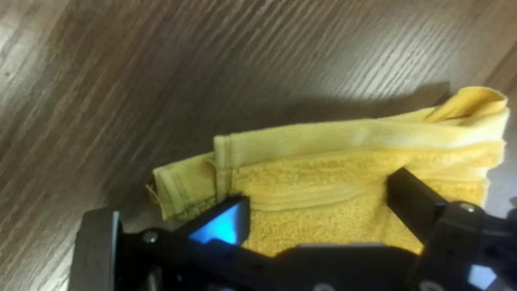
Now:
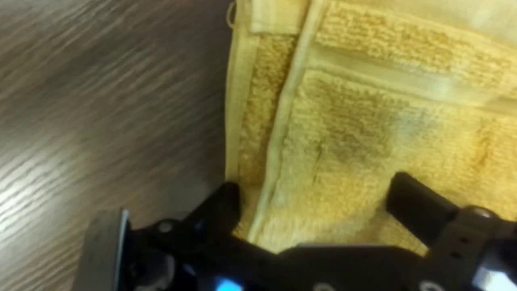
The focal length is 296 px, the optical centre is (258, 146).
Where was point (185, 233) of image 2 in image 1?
on the gripper
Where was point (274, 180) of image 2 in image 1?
out of view
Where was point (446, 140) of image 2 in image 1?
out of view
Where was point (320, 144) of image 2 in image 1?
out of view
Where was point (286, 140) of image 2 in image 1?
out of view
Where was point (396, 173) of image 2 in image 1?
out of view
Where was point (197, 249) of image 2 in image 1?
on the gripper
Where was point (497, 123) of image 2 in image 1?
out of view
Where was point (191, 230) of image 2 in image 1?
on the gripper
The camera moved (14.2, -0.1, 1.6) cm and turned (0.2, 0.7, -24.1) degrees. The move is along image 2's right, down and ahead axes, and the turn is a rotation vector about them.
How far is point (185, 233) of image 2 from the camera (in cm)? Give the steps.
Same point in image 1: it moves with the camera, so can't triangulate
Depth by eye: about 9.8 cm
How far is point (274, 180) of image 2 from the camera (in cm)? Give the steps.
Same point in image 1: out of view, so can't triangulate
Depth by eye: about 13.1 cm
